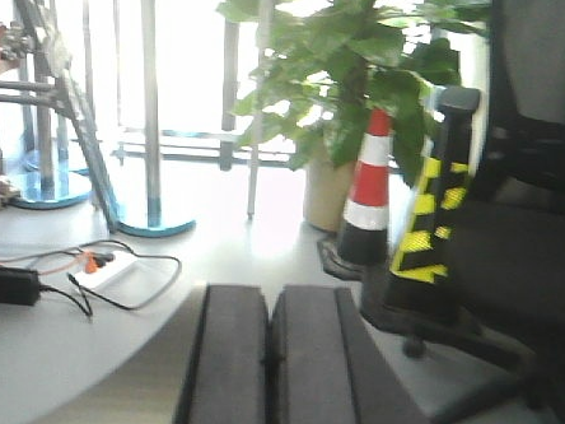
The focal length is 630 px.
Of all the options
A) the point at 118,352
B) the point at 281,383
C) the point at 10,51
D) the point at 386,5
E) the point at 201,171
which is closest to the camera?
the point at 281,383

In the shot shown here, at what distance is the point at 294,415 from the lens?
0.081 meters

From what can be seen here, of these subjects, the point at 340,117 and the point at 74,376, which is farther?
the point at 340,117

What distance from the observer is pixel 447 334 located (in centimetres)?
149.9

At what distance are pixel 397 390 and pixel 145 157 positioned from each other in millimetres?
1957

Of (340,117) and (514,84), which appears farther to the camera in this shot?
(340,117)

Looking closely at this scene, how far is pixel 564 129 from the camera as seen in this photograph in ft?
4.345

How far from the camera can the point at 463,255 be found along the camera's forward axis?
110.7cm

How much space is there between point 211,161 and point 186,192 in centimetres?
37.6

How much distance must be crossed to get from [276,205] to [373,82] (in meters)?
0.715

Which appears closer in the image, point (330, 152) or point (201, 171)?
point (330, 152)

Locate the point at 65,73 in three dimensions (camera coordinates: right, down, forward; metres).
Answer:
(-0.498, -0.319, 1.417)

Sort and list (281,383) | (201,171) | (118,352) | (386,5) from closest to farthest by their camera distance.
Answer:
(281,383) → (118,352) → (386,5) → (201,171)

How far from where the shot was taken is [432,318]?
159.1 cm

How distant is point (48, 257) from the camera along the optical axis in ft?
5.968

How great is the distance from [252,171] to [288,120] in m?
0.207

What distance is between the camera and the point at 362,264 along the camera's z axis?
1890mm

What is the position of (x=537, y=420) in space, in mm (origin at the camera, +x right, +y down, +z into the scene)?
(537, 440, 1367)

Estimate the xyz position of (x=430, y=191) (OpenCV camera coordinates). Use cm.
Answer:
(36.3, -5.1, 155.0)

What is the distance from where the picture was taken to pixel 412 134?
5.669 ft

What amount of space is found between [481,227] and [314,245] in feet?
2.820

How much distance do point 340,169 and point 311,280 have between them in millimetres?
370

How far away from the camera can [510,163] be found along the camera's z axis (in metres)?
1.364
